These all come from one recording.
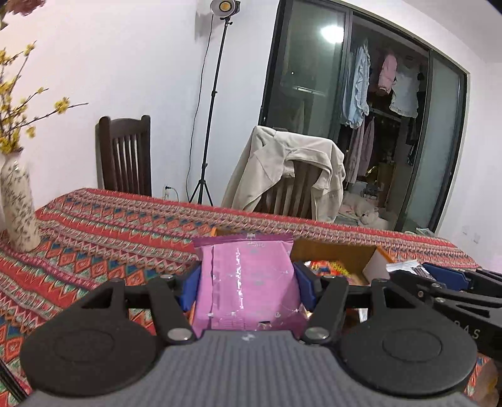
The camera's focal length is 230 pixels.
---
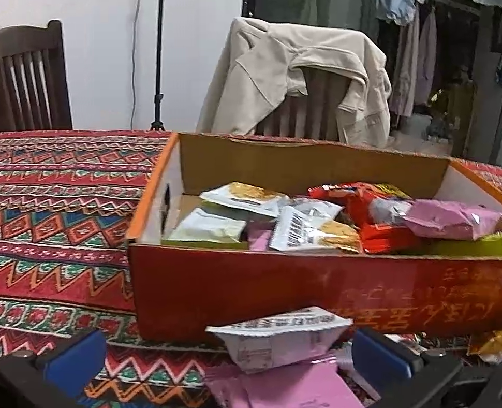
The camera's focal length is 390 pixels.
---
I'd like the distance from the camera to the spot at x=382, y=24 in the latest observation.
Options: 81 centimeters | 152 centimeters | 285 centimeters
285 centimeters
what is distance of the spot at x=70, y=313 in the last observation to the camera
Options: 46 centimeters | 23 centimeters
23 centimeters
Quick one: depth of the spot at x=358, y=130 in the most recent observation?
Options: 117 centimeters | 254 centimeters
117 centimeters
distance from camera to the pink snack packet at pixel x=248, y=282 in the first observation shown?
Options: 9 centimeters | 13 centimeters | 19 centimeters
13 centimeters
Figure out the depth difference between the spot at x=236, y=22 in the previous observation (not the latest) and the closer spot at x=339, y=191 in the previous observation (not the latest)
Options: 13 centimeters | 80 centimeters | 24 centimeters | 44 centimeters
24 centimeters
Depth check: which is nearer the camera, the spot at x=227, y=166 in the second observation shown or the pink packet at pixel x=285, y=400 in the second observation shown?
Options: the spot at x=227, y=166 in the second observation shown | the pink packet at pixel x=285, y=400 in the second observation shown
the pink packet at pixel x=285, y=400 in the second observation shown
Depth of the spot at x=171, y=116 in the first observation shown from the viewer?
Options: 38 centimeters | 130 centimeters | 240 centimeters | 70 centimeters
130 centimeters
